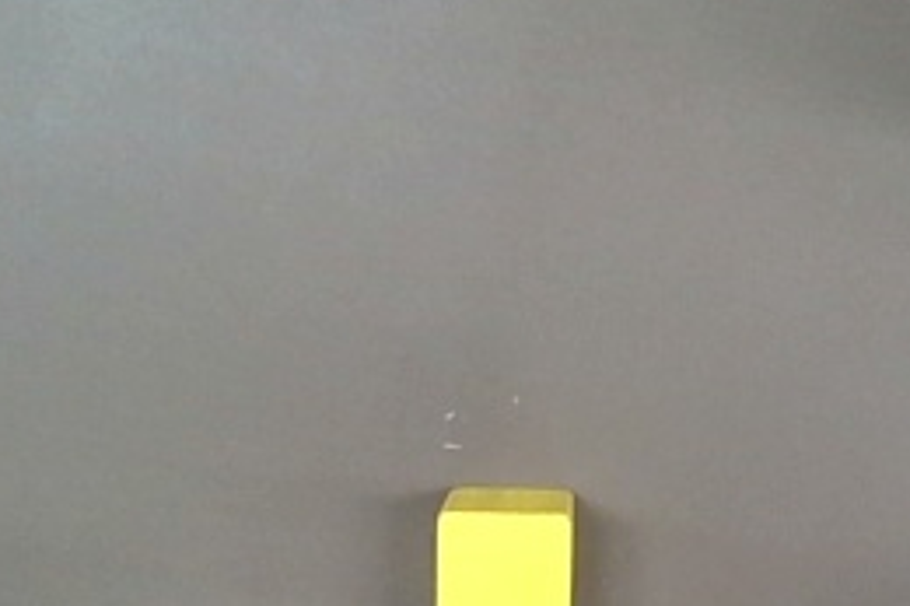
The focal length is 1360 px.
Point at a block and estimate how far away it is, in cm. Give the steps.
Pixel: (505, 565)
Opposite edges: (432, 567), (575, 567)
Apparent size = 575 − 432 = 143 px
Real size ≈ 5.3 cm
Depth = focal length × real size / apparent size = 1360 × 5.3 / 143 = 50.4 cm
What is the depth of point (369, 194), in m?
0.530
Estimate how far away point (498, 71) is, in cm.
52.3
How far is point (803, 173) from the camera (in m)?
0.527
